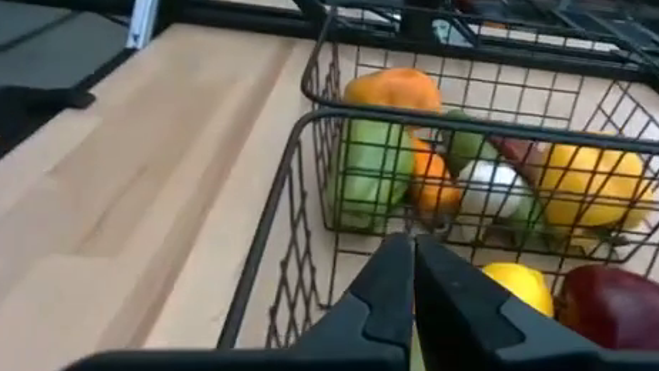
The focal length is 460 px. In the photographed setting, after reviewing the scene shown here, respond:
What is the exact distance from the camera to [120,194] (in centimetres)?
37.7

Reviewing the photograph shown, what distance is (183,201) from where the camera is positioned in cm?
37.5

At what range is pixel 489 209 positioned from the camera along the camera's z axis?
0.32 metres

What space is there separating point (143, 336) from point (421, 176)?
0.701 ft

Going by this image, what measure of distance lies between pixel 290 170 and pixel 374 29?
1.743ft

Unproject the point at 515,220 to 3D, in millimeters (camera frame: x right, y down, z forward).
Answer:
(139, 26, 334)

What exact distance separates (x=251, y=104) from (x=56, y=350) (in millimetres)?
306

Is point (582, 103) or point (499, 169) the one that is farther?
point (582, 103)

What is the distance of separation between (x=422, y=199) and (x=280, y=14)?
1.538ft

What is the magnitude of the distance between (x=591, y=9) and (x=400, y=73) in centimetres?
353.5

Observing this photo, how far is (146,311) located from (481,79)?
0.52 meters

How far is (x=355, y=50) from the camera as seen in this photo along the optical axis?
2.189 ft

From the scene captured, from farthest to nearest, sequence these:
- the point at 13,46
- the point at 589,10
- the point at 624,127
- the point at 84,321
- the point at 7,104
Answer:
the point at 589,10 > the point at 13,46 > the point at 7,104 > the point at 624,127 > the point at 84,321

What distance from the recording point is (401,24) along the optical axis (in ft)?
2.21

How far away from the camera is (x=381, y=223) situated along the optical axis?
0.36 m

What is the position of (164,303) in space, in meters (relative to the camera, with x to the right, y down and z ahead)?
(-0.101, 0.072, 0.298)

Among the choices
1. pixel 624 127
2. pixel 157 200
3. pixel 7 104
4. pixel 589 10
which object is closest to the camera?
pixel 157 200

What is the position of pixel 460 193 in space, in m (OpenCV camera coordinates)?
(0.101, 0.006, 0.349)

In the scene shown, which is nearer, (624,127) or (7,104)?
(624,127)

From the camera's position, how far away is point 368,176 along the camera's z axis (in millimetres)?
328

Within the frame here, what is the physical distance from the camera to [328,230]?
1.179 ft

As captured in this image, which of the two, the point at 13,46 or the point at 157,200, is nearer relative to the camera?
the point at 157,200

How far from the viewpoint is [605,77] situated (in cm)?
66.3
